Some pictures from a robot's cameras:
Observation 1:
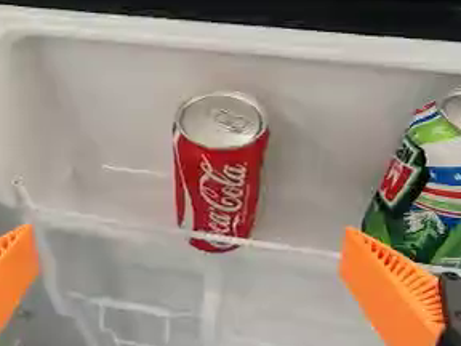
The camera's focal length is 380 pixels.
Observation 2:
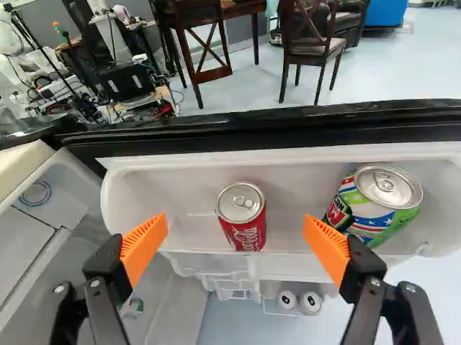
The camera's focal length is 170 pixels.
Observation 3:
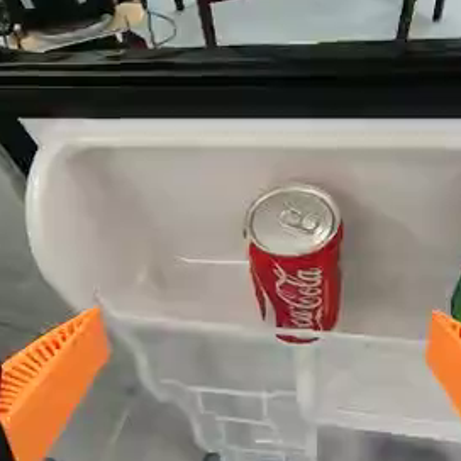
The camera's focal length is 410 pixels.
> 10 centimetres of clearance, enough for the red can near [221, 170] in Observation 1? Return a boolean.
True
